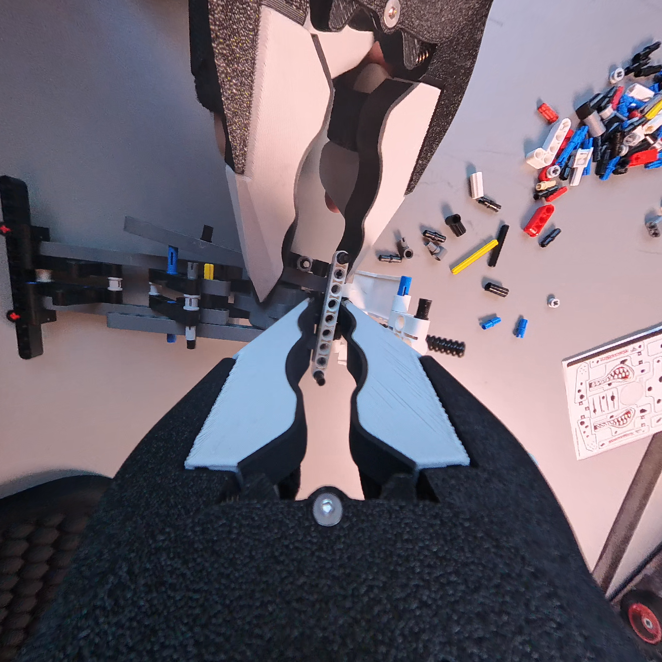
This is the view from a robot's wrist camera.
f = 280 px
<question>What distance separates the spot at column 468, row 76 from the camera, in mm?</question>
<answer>around 109 millimetres</answer>
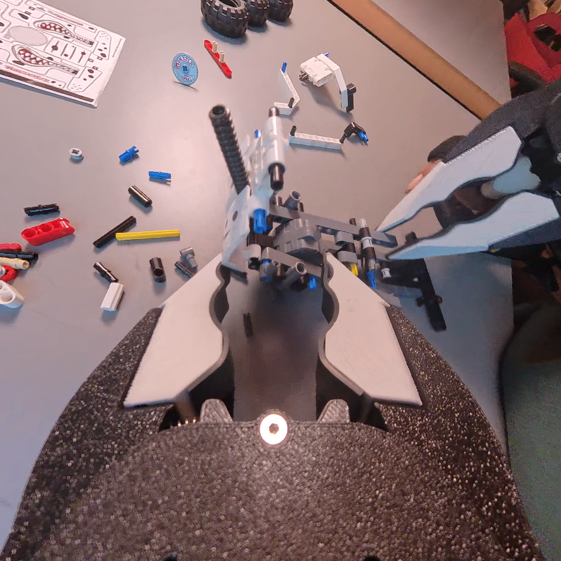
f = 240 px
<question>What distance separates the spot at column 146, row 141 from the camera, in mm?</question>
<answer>around 198 millimetres</answer>
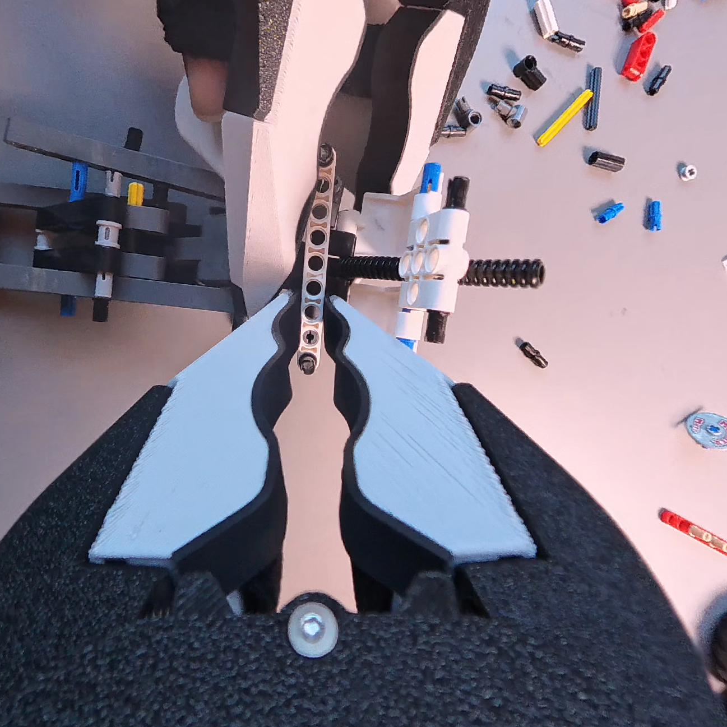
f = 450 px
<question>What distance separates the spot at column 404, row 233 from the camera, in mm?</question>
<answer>around 153 millimetres</answer>
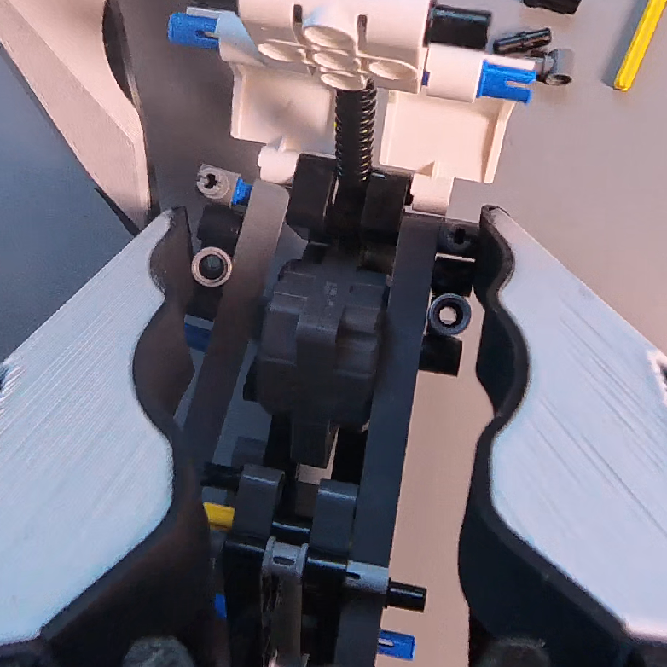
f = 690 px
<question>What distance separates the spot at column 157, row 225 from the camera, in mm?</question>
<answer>around 122 millimetres</answer>
